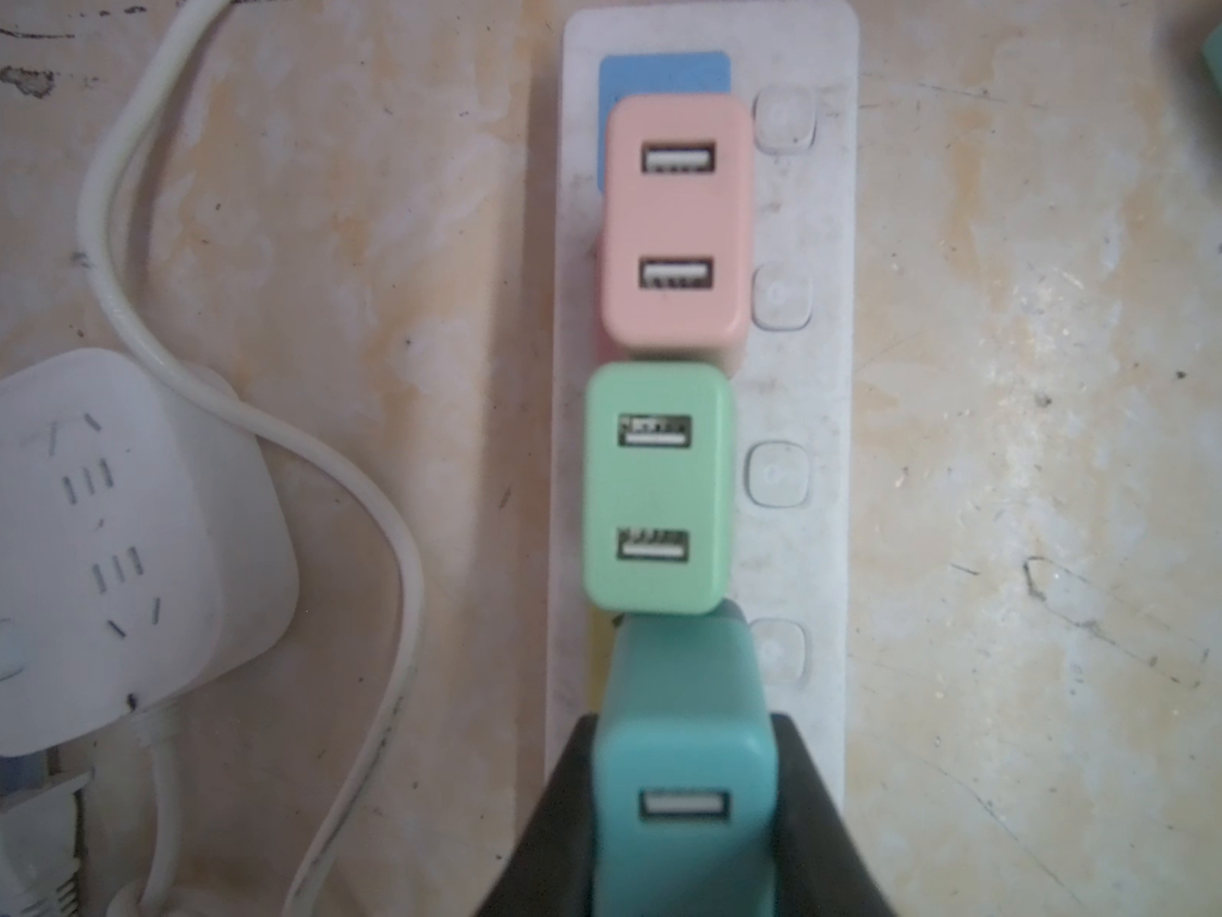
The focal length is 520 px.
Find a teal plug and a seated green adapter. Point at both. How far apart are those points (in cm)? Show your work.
Teal plug: at (686, 737), depth ≈ 6.9 cm
Seated green adapter: at (661, 409), depth ≈ 8.6 cm
Offset across the image ≈ 4.2 cm
Depth offset = 8.6 - 6.9 = 1.7 cm
Total distance = √(offset across the image² + depth offset²) = √(4.2² + 1.7²) = 4.5 cm
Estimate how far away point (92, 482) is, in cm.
14.5
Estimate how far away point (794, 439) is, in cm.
13.0
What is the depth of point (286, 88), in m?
0.173
